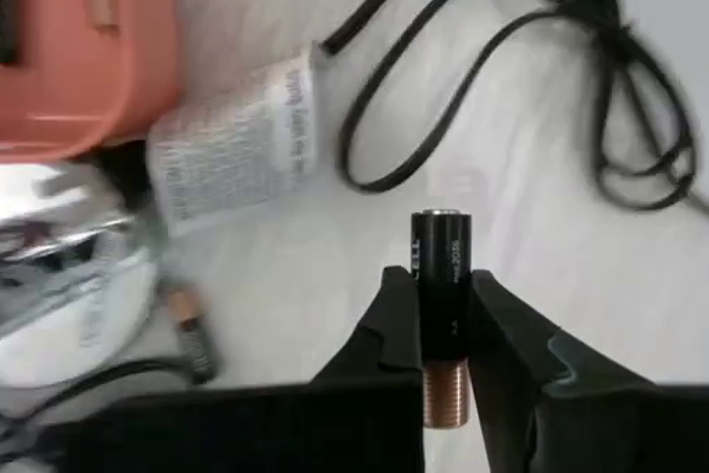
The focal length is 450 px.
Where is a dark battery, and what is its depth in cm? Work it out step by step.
Position in the image: (441, 225)
Endpoints: (441, 210), (441, 359)
Span in pixels = 359 - 210 = 149 px
Actual span ≈ 3.4 cm
Depth = focal length * actual span / span in pixels = 450 * 3.4 / 149 = 10.3 cm
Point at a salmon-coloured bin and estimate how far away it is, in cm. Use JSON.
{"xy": [89, 89], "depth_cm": 17.6}
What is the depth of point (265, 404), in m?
0.04
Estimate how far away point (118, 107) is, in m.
0.14
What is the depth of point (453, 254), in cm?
10.1
